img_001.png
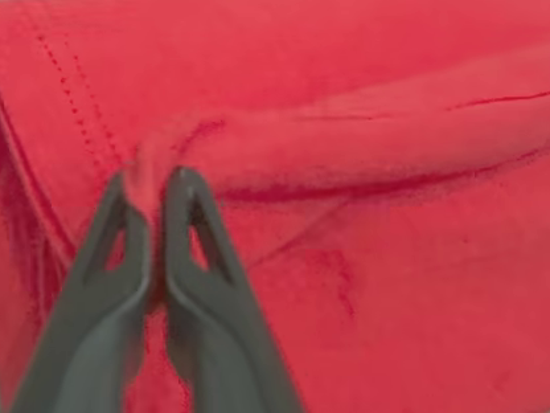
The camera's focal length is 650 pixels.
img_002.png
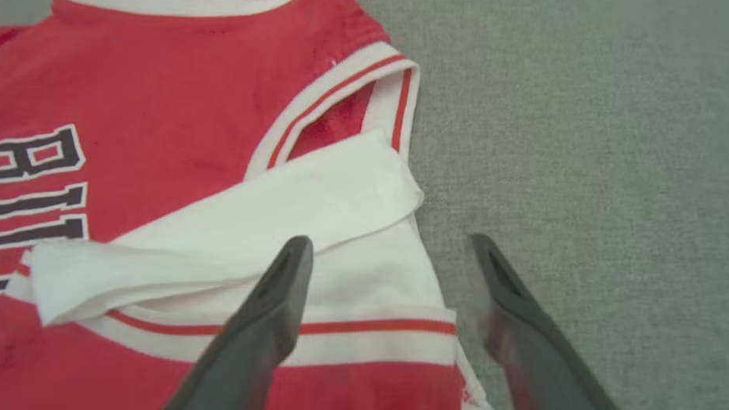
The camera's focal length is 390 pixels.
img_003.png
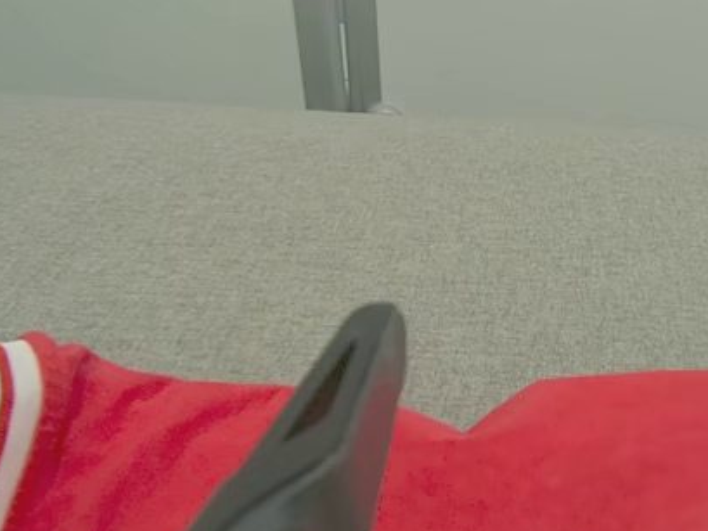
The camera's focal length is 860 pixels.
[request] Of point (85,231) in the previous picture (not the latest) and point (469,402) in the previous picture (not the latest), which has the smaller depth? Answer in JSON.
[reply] {"answer": "point (469,402) in the previous picture (not the latest)"}
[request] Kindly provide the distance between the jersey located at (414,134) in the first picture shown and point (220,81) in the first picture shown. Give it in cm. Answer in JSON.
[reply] {"answer_cm": 5.0}
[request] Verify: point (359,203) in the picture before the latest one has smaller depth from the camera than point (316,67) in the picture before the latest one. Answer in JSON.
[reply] {"answer": true}
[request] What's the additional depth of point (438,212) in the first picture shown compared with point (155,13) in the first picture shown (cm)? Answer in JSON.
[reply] {"answer_cm": 3.9}
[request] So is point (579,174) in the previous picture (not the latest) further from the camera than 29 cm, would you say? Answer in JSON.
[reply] {"answer": false}
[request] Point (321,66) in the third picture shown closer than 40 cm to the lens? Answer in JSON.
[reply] {"answer": false}
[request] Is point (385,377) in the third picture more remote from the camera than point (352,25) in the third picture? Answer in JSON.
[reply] {"answer": false}
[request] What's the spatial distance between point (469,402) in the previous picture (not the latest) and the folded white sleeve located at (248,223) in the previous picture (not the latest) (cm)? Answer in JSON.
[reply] {"answer_cm": 9.7}
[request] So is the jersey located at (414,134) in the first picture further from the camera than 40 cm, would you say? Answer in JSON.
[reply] {"answer": false}
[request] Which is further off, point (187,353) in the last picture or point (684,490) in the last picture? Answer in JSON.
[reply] {"answer": "point (187,353) in the last picture"}
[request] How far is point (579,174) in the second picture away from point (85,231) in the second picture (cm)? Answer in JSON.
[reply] {"answer_cm": 20.2}
